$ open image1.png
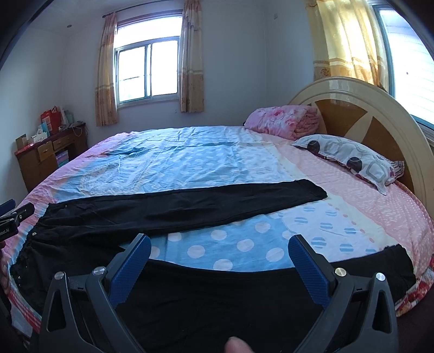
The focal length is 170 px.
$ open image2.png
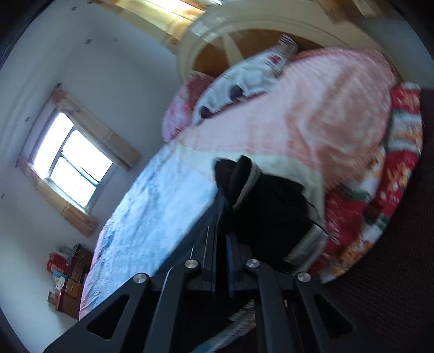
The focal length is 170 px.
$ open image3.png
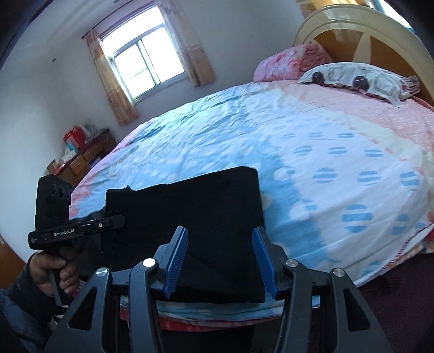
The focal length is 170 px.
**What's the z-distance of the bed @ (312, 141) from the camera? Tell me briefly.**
The bed @ (312, 141) appears at a camera distance of 9.4 inches.

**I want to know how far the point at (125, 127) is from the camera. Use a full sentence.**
The estimated depth of the point at (125, 127) from the camera is 86.4 inches.

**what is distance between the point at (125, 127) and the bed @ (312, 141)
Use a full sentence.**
Measured point to point, the point at (125, 127) and the bed @ (312, 141) are 105.1 inches apart.

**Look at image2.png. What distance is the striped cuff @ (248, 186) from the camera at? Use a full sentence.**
In camera coordinates, the striped cuff @ (248, 186) has a depth of 4.5 inches.

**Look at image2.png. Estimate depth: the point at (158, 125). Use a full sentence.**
The distance between the lens and the point at (158, 125) is 83.4 inches.

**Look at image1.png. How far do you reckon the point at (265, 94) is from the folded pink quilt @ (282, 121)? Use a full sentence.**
distance from the point at (265, 94) to the folded pink quilt @ (282, 121) is roughly 52.2 inches

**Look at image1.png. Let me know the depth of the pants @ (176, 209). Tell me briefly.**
The depth of the pants @ (176, 209) is 14.8 inches.

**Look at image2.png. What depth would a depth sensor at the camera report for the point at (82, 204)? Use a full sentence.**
Measured from the camera, the point at (82, 204) is 77.4 inches away.

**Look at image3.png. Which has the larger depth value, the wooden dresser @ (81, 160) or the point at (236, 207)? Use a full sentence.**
From the camera's viewpoint, the farther of the wooden dresser @ (81, 160) and the point at (236, 207) is the wooden dresser @ (81, 160).

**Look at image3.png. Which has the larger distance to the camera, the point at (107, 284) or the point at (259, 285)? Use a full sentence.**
Out of the point at (107, 284) and the point at (259, 285), the one further from the camera is the point at (259, 285).

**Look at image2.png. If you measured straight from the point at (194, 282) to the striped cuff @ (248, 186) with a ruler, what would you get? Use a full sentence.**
The striped cuff @ (248, 186) lies at a distance from the point at (194, 282) of about 2.8 inches.

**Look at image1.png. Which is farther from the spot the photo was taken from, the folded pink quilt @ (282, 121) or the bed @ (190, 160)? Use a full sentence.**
Ranking the folded pink quilt @ (282, 121) and the bed @ (190, 160) by depth, the farther comes out as the folded pink quilt.

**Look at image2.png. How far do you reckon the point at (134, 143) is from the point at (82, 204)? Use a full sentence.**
Measured in 3D, the distance from the point at (134, 143) to the point at (82, 204) is 51.3 inches.

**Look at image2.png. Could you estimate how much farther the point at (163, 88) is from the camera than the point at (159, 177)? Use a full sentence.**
The difference in camera distance, the point at (163, 88) minus the point at (159, 177), is 45.1 inches.

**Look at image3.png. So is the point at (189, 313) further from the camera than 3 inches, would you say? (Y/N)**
Y.

